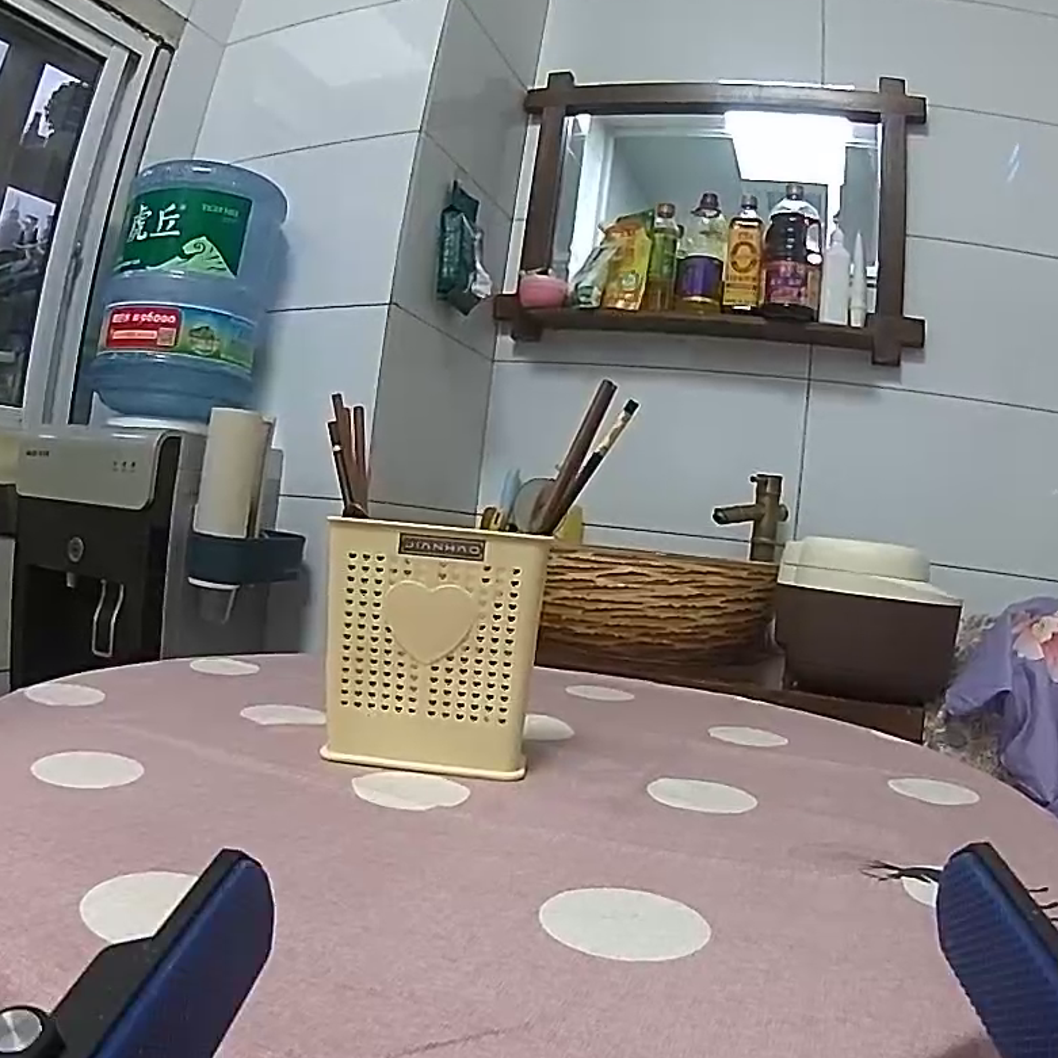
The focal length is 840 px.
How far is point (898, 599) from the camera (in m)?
0.909
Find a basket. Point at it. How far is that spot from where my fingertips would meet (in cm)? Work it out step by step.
Where the fingertips would meet: pixel (610, 845), depth ≈ 12.9 cm
Basket: pixel (432, 612), depth ≈ 50.6 cm
Ahead = object depth − fingertip depth = 50.6 − 12.9 = 37.7 cm
Right of the fingertips ≈ -10.6 cm
Down from the fingertips ≈ -3.8 cm
Total distance = √(ahead² + right² + down²) = √(37.7² + (-10.6)² + (-3.8)²) = 39.3 cm
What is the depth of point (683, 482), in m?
1.470
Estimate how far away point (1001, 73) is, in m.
1.249
